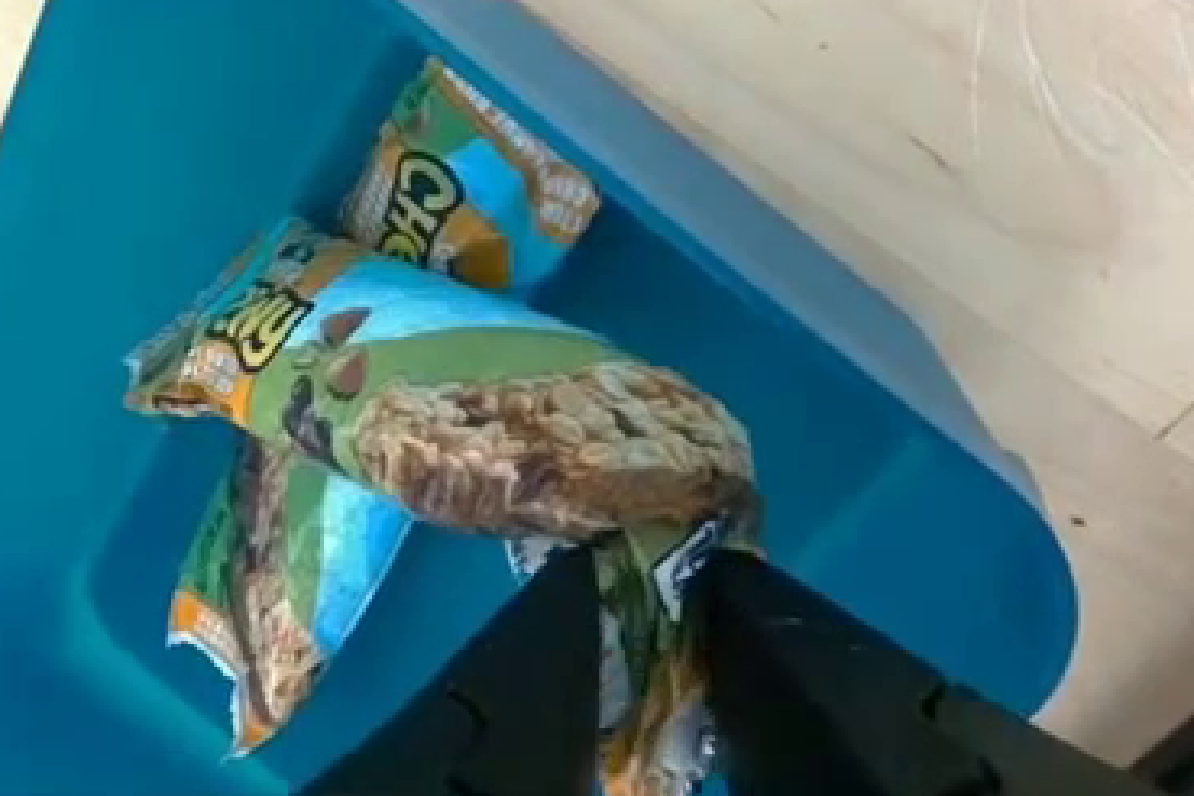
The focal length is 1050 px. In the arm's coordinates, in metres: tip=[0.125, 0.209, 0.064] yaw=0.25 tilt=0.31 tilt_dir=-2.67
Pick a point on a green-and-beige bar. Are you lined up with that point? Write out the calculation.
Green-and-beige bar: pixel (457, 422)
Going straight down, the gripper lands at: (653, 587)
Offset right in the picture ~ -0.023 m
Offset up in the picture ~ 0.014 m
Picture right, in the arm's axes = (cos(yaw), sin(yaw)) = (cos(0.25), sin(0.25)) = (0.969, 0.247)
Picture up, in the arm's axes = (-sin(yaw), cos(yaw)) = (-0.247, 0.969)
Move = offset right * picture right + offset up * picture up = -0.023 * (0.969, 0.247) + 0.014 * (-0.247, 0.969) = (-0.026, 0.008) m
New position = tip + move = (0.125, 0.209) + (-0.026, 0.008) = (0.099, 0.217) m
Length of the move = sqrt((-0.026)**2 + 0.008**2) = 0.027 m
Lined up (within 0.02 m)? 0.027 >= 0.02, so no
